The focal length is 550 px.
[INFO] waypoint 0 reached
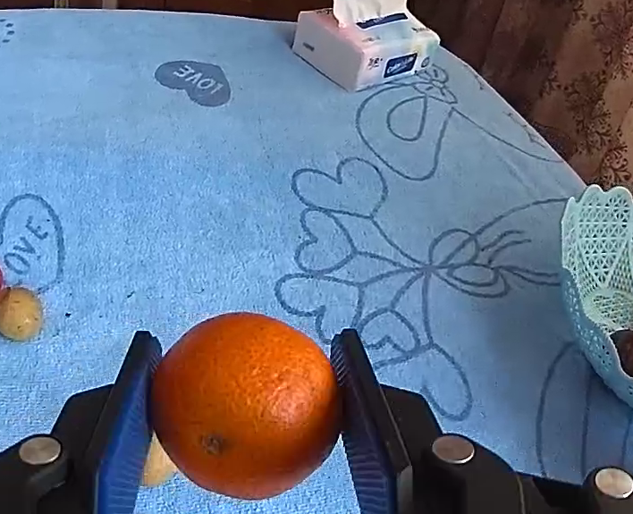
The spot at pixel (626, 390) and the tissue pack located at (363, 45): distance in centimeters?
I get 36.1 cm.
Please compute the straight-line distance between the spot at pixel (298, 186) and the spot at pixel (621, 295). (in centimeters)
Estimated: 26.9 cm.
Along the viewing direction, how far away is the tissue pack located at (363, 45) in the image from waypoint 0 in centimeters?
Looks like 47.4 cm.
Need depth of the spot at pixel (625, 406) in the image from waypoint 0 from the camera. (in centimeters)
Somewhere near 30.8 cm.
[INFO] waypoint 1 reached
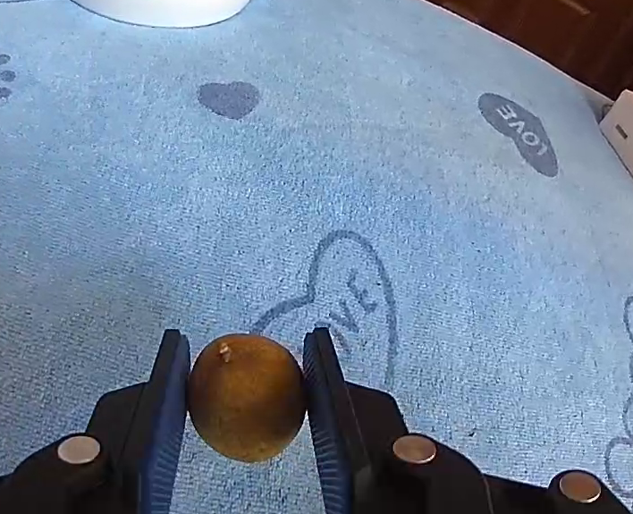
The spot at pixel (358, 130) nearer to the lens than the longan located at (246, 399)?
no
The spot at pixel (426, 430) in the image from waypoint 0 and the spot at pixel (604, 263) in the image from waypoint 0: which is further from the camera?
Looks like the spot at pixel (604, 263) in the image from waypoint 0.
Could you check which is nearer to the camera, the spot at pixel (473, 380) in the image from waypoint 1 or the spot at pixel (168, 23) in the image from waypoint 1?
Closer: the spot at pixel (473, 380) in the image from waypoint 1
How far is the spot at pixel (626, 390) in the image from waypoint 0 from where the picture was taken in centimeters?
Around 27.5 cm.
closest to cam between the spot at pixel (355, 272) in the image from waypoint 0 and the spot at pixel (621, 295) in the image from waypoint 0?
The spot at pixel (355, 272) in the image from waypoint 0, by the look of it.
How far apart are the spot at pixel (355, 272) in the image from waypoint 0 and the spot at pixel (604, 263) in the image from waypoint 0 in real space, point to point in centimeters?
Around 21.3 cm.
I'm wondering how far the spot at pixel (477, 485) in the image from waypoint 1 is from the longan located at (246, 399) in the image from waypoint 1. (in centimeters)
That's roughly 5.3 cm.
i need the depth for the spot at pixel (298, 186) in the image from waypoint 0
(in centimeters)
It's about 37.7 cm away.
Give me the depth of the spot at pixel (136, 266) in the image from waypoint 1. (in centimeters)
18.8 cm from the camera.
